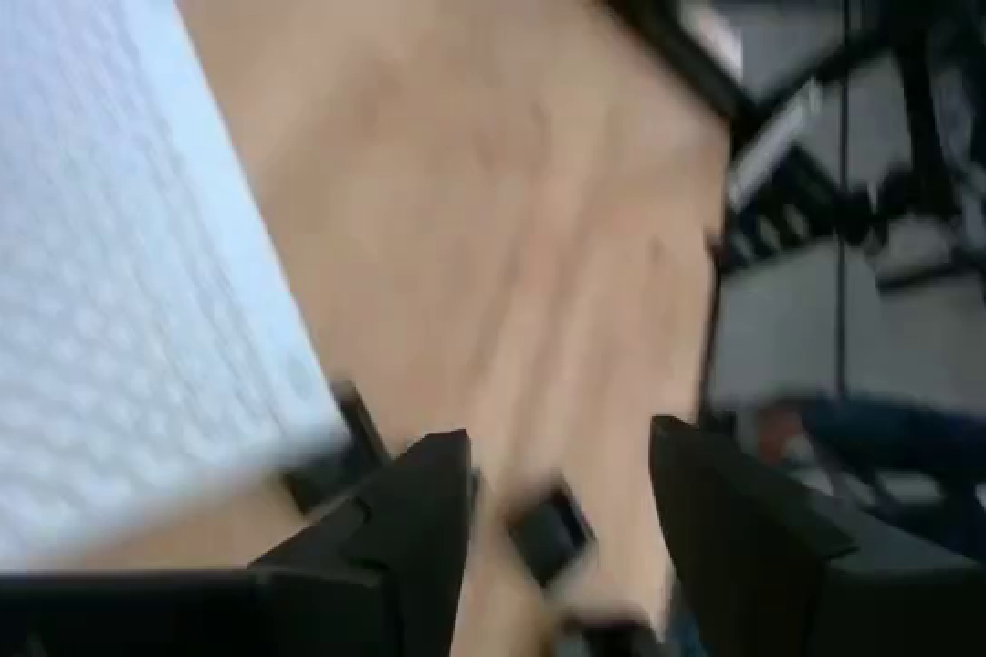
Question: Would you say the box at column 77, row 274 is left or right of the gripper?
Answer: Left

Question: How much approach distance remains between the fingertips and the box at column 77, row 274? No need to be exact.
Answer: 9 cm

